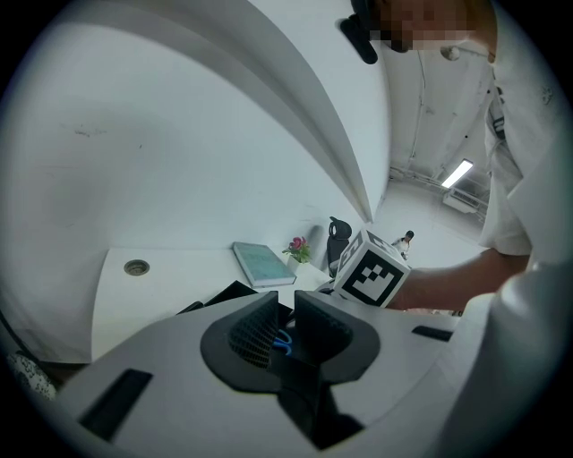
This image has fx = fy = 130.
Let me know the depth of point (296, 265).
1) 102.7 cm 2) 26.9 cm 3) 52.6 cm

3) 52.6 cm

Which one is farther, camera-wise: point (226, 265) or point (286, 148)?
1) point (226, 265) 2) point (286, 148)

2) point (286, 148)

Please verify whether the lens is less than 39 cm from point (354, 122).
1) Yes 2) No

2) No

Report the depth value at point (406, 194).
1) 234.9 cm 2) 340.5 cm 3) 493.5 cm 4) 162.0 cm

2) 340.5 cm

